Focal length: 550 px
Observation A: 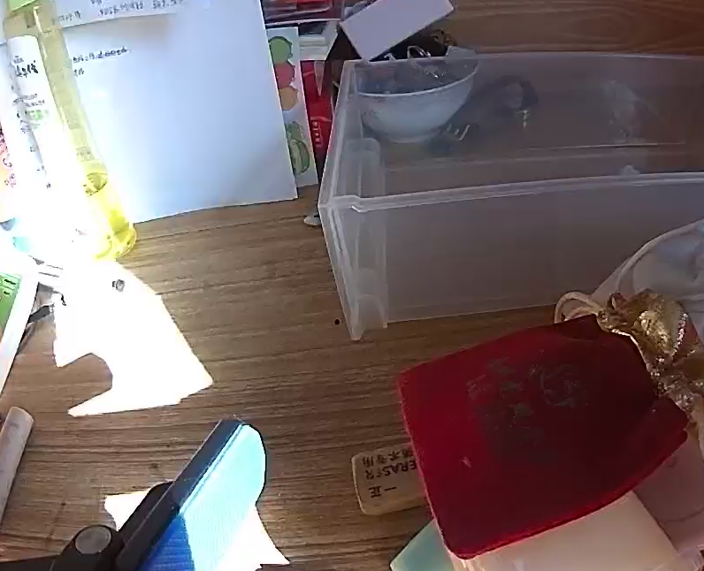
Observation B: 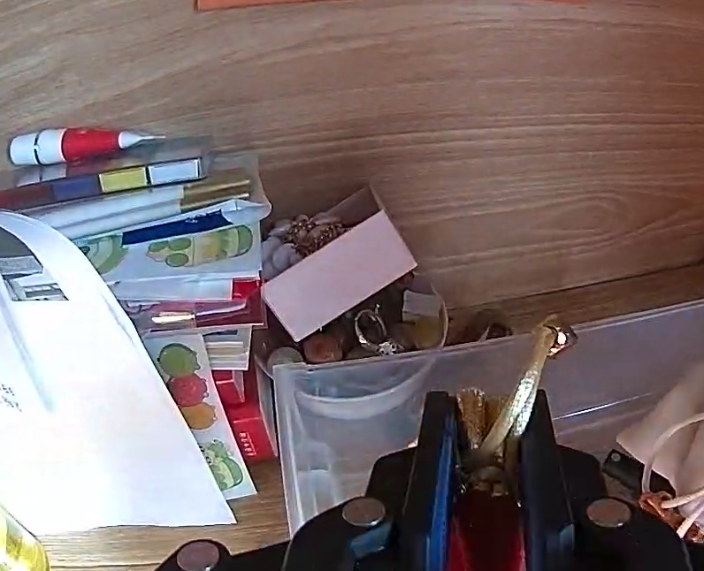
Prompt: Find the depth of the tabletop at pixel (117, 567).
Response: Around 9.4 inches.

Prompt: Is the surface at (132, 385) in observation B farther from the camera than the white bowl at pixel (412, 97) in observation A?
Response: No.

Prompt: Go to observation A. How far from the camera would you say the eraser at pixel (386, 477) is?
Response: Around 7.5 inches.

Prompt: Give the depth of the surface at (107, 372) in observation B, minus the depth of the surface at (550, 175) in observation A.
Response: -5.7 inches.

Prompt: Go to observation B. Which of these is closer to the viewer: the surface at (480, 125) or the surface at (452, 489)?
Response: The surface at (452, 489).

